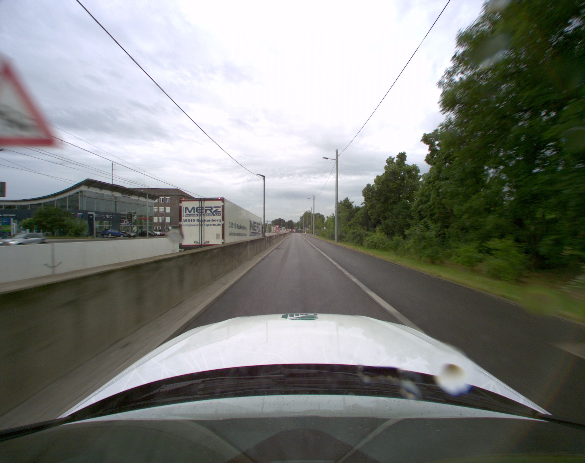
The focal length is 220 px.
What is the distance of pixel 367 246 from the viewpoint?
18.8 m

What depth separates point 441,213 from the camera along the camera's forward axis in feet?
52.1

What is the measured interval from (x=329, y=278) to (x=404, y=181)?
20.3 m

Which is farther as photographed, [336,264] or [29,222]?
[29,222]

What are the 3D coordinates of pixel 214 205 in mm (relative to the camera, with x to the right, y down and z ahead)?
(-4476, -1306, 11907)

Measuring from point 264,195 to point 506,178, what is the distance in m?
13.9

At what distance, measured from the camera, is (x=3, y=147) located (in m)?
1.86

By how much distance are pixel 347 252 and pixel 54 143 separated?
1277cm

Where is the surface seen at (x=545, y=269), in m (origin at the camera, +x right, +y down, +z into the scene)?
(11.03, 1.73, 9.71)

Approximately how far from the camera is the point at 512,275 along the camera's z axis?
24.8 feet

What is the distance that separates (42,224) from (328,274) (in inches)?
2180

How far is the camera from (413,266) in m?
8.07

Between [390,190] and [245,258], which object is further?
[390,190]

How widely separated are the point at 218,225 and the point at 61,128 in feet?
34.0

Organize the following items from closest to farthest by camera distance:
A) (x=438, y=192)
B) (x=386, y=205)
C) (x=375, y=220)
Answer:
(x=438, y=192)
(x=386, y=205)
(x=375, y=220)

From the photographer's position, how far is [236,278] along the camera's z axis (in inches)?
259

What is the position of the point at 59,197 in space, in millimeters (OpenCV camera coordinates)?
(-47493, -6388, 43873)

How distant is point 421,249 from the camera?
1069 cm

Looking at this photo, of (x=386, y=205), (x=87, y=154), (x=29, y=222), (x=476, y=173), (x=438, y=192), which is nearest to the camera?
(x=87, y=154)

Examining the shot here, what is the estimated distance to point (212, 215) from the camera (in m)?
12.0

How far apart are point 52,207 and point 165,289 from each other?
5467 cm

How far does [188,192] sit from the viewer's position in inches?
447

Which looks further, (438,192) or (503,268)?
(438,192)
